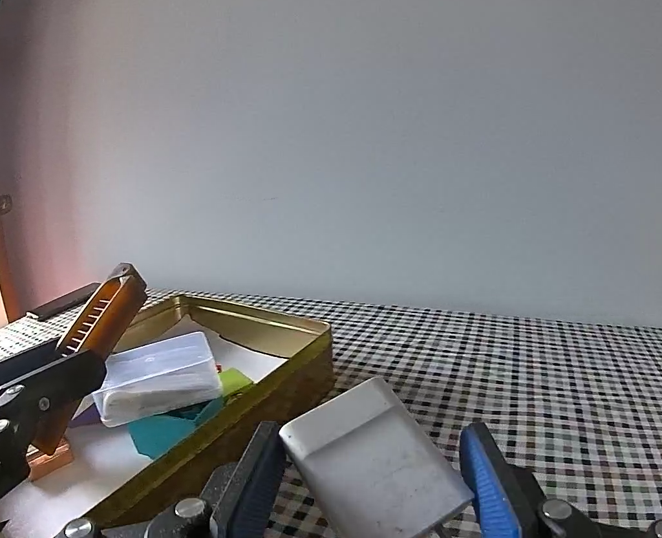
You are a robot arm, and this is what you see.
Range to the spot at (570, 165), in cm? 35.6 centimetres, roughly.
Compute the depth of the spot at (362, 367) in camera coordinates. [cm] The camera is 33.1 centimetres from the spot at (362, 367).
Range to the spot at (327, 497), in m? About 0.089 metres.
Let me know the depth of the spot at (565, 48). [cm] Looks like 32.0 centimetres.
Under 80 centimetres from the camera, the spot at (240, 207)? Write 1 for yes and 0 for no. 1
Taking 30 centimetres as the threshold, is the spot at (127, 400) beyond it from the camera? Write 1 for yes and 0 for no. 0
